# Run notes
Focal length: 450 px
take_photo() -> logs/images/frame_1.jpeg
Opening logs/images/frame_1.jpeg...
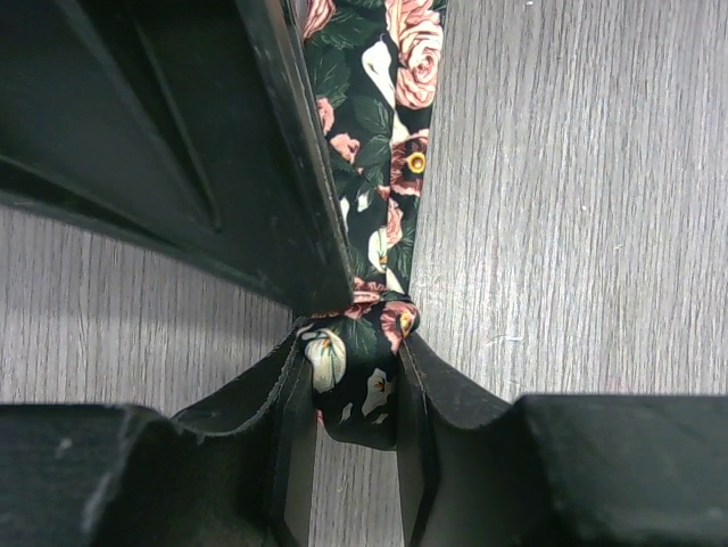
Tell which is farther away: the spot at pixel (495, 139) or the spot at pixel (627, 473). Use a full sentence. Ranking the spot at pixel (495, 139) and the spot at pixel (627, 473) by depth, the farther comes out as the spot at pixel (495, 139).
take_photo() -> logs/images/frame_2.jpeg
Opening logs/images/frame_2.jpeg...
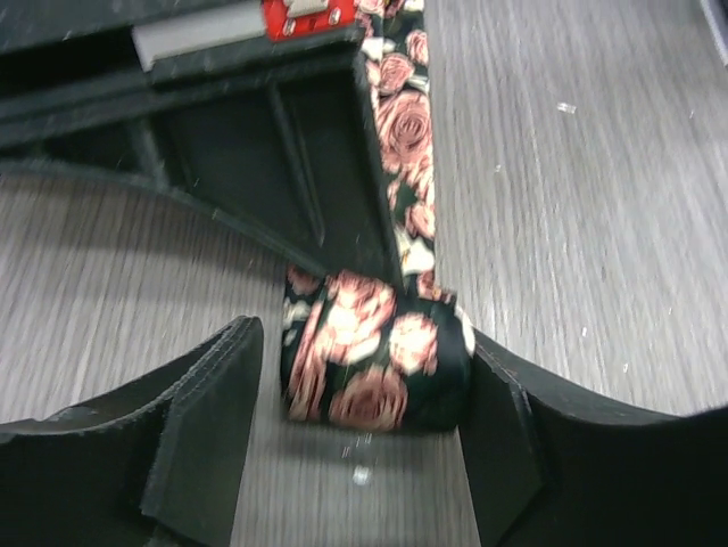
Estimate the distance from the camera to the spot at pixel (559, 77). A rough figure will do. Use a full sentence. The depth at the spot at pixel (559, 77) is 22 cm.
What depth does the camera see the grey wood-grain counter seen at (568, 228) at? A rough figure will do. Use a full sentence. The grey wood-grain counter seen at (568, 228) has a depth from the camera of 18 cm.
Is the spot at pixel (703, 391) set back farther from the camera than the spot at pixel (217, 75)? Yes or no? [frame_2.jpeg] Yes.
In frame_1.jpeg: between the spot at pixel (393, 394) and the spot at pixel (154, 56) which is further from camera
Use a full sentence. Between the spot at pixel (393, 394) and the spot at pixel (154, 56), the object deeper in the scene is the spot at pixel (393, 394).
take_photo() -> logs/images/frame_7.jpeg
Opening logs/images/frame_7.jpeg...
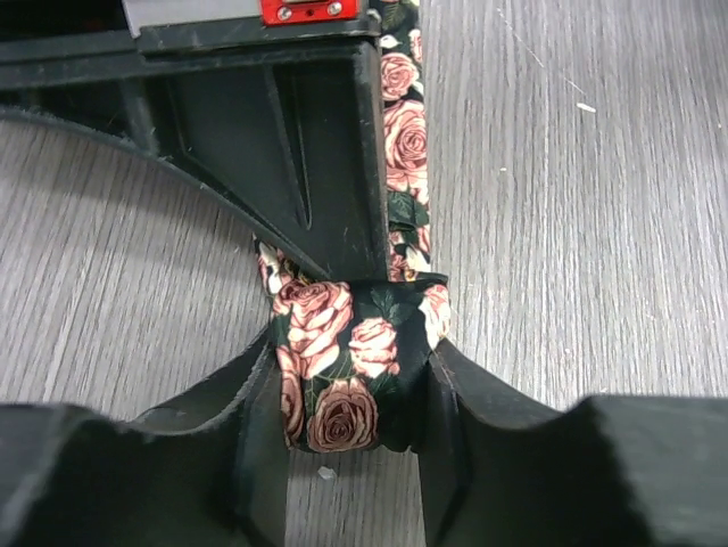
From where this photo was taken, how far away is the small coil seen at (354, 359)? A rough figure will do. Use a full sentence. From where the picture was taken, the small coil seen at (354, 359) is about 12 cm away.
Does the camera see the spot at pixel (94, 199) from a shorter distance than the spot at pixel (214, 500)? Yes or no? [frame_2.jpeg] No.
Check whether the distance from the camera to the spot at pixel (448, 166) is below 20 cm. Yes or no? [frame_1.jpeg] Yes.
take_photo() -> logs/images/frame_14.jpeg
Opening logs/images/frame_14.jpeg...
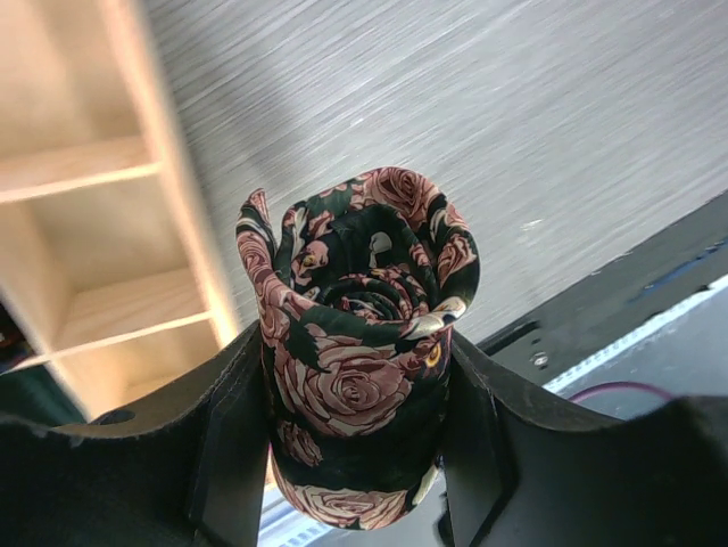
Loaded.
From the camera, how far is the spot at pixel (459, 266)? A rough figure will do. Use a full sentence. From where the picture was taken, the spot at pixel (459, 266) is about 10 cm away.
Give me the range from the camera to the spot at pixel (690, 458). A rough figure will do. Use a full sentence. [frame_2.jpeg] Looking through the camera, the spot at pixel (690, 458) is about 5 cm away.
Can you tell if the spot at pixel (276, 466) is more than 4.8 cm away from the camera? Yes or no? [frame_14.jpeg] Yes.
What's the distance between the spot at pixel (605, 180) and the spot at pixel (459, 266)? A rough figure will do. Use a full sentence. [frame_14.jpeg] The estimated distance from the spot at pixel (459, 266) to the spot at pixel (605, 180) is 28 cm.
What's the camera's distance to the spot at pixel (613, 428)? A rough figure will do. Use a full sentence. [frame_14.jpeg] Relative to the camera, the spot at pixel (613, 428) sits at a depth of 4 cm.
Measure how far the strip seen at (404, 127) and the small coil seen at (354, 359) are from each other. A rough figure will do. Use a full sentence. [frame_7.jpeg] The vector from the strip seen at (404, 127) to the small coil seen at (354, 359) has a length of 9 cm.
